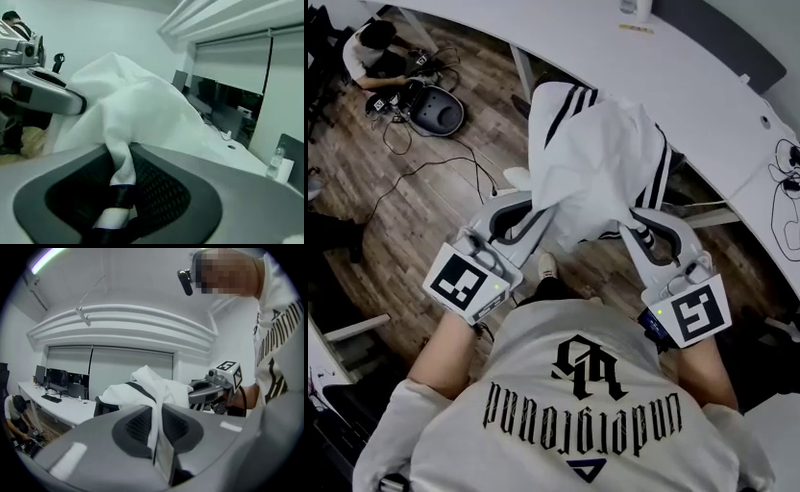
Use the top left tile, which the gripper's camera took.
What depth does the camera see the spot at pixel x=109, y=40 at? Report lengths in m. Answer in JSON.
Answer: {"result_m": 3.27}
Please tell me whether the spot at pixel x=78, y=13 or the spot at pixel x=258, y=0 is farther from the camera. Answer in JSON.
Answer: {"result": "spot at pixel x=78, y=13"}
What's the camera's distance to the spot at pixel x=2, y=2? Report lengths in m. Answer in JSON.
Answer: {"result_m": 2.33}
Under 9 meters from the camera, the spot at pixel x=168, y=55? Answer in JSON.
Answer: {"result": true}
the depth at the spot at pixel x=177, y=40? Report lengths in m. Answer in JSON.
Answer: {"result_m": 3.51}
Taking depth into account, what's the distance between the spot at pixel x=177, y=40 and the spot at pixel x=258, y=0? Report lengths in m. Answer in JSON.
Answer: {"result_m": 2.64}
What's the spatial distance between the spot at pixel x=2, y=2 and the spot at pixel x=107, y=27? Report lengths in m. Answer in JSON.
Answer: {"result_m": 3.14}
